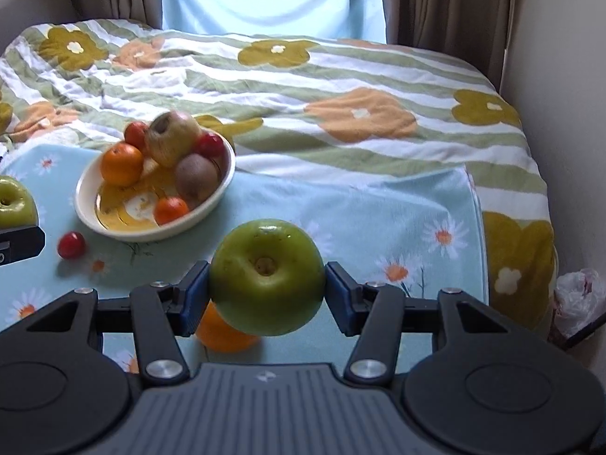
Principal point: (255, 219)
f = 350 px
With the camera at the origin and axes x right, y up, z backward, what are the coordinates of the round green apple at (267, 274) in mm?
(1, -32, -120)
